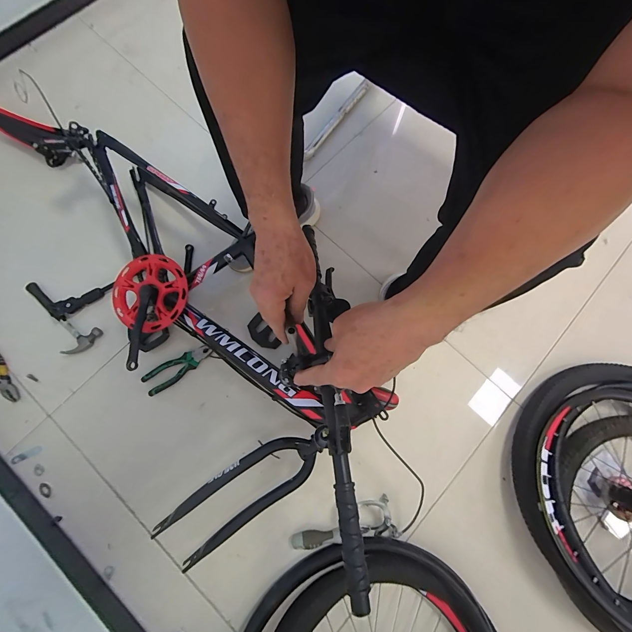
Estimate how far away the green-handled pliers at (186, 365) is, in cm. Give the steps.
Edges: (148, 391), (210, 353)
Actual size across the view ≈ 17.6 cm
Size in pixels = √((210 − 148)² + (391 − 353)²) = 73 px
Focal length ≈ 300 px
Distance from the camera = focal length × actual size / size in pixels = 300 × 17.6 / 73 = 72.3 cm
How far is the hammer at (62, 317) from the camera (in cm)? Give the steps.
Edges: (25, 286), (110, 286)
Actual size across the view ≈ 20.8 cm
Size in pixels = 110 − 25 = 85 px
Distance from the camera = focal length × actual size / size in pixels = 300 × 20.8 / 85 = 73.4 cm
